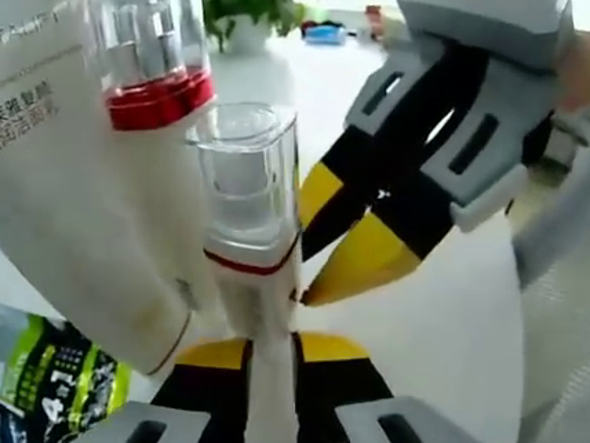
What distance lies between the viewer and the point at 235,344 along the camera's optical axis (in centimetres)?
9.7

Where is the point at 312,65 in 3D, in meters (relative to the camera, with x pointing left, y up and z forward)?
(-0.048, 0.370, 0.629)

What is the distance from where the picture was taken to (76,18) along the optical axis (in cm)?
4.6

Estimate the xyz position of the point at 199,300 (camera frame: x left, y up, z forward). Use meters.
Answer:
(0.045, -0.038, 0.131)

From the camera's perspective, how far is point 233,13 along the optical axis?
66.5 centimetres

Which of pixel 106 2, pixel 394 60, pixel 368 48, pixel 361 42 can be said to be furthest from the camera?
pixel 361 42

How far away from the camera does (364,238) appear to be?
0.10 metres

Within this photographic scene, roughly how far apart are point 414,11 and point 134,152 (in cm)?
12.2

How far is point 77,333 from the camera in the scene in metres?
0.14

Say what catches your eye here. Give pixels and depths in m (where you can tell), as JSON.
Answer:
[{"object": "printed sachet", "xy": [43, 392]}, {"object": "tall white tube", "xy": [28, 130], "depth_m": 0.042}, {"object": "smaller clear-capped bottle", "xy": [251, 199]}, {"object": "red-collared pump bottle", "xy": [152, 60], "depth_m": 0.073}]

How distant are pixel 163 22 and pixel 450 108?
0.12 metres

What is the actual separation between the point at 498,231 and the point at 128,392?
288mm

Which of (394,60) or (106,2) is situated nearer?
(106,2)

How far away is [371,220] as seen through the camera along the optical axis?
0.327 feet

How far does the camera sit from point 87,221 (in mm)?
63

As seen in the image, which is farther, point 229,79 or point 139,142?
point 229,79

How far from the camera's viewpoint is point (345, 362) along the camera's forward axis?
8.3 centimetres

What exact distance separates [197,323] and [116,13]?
14.0 cm
